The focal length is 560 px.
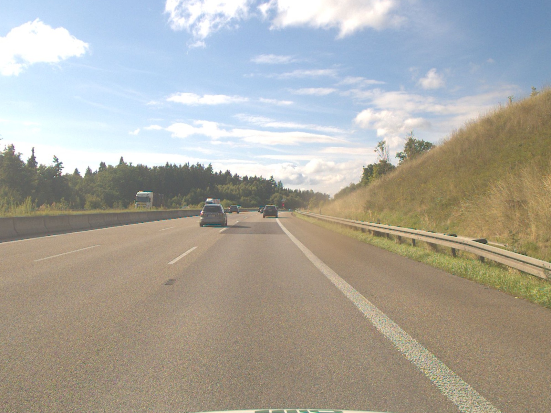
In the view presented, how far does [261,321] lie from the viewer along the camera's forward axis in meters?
7.46

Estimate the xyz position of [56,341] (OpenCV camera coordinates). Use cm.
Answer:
(-244, 144, 618)

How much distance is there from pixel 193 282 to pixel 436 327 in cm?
536

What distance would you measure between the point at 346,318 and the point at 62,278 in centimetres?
650

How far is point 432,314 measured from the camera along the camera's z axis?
804 centimetres

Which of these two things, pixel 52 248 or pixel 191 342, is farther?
pixel 52 248

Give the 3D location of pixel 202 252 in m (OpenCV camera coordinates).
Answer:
(-2.40, 1.43, 18.22)

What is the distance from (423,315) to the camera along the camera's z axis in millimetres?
8010

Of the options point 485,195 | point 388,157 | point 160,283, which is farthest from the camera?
point 388,157

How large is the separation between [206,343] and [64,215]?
2716 cm

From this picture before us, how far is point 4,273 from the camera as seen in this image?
12038mm

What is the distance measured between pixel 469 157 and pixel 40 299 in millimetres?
31312

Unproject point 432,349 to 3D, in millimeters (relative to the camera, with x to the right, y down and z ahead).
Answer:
(1702, 1481, 6082)

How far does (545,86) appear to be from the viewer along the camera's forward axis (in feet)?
114

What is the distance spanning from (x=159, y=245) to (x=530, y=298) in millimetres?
14148

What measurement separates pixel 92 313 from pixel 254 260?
310 inches

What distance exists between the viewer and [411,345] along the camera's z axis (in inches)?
241

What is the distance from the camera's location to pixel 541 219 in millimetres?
16782

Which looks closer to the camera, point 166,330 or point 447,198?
point 166,330

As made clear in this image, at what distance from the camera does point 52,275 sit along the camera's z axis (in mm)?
11833

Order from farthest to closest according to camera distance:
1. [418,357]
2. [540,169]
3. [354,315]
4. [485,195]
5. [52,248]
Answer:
[485,195]
[540,169]
[52,248]
[354,315]
[418,357]

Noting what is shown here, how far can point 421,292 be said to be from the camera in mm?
10193
